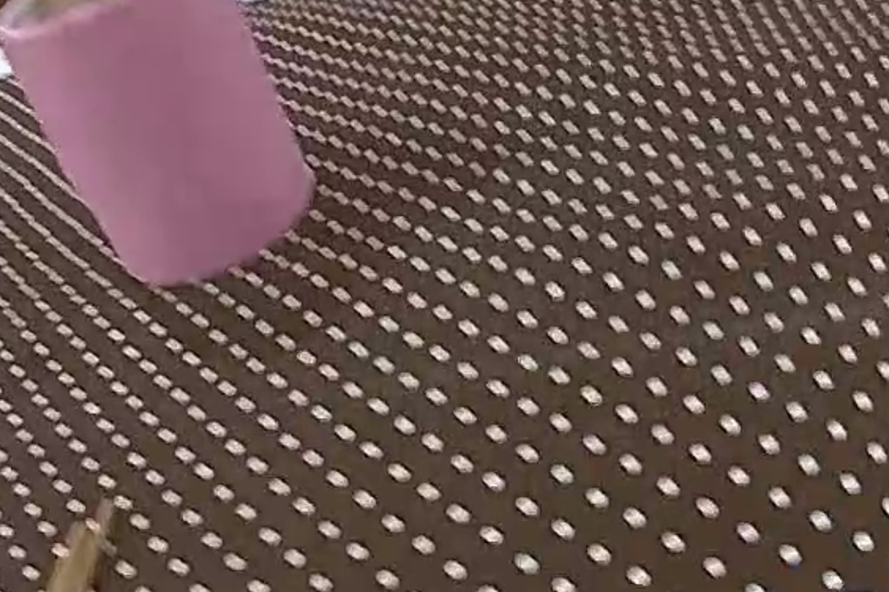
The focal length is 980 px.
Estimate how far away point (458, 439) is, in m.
0.258
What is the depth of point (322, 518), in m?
0.252
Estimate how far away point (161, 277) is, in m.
0.349
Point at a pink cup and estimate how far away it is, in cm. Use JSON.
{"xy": [157, 103], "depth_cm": 30.5}
